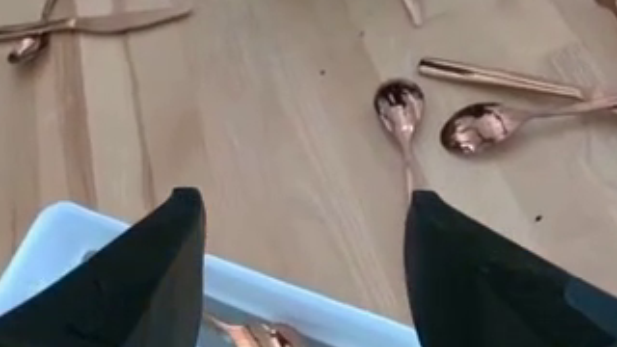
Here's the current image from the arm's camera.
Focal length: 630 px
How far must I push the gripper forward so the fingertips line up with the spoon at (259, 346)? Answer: 204 millimeters.
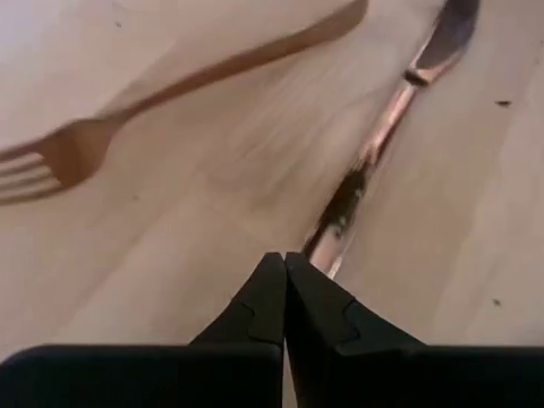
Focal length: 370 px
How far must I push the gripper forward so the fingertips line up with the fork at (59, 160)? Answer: 25 millimeters.
